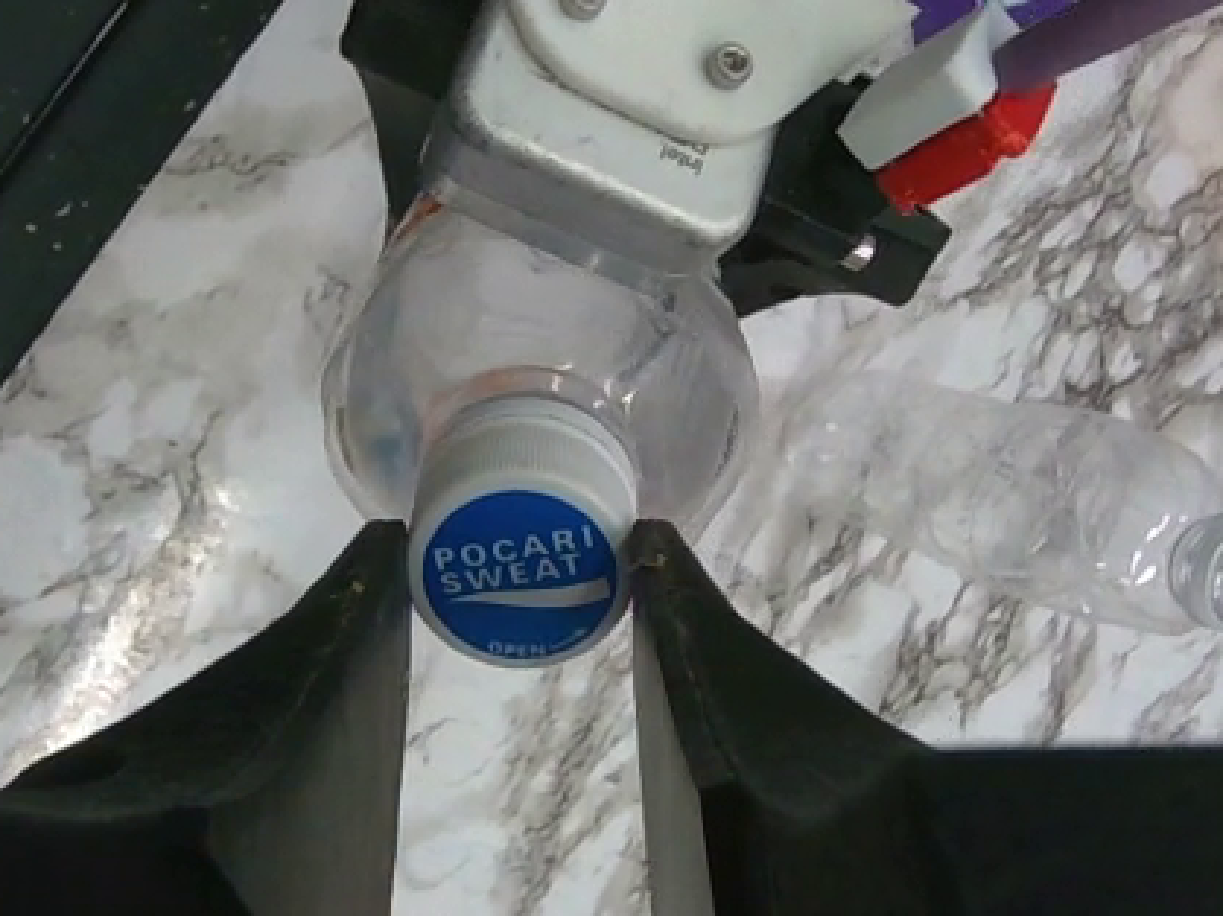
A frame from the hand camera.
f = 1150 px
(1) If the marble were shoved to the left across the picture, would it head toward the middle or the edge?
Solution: the middle
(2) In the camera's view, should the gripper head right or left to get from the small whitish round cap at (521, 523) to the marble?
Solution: right
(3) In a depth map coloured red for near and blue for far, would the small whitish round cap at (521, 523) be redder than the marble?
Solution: yes
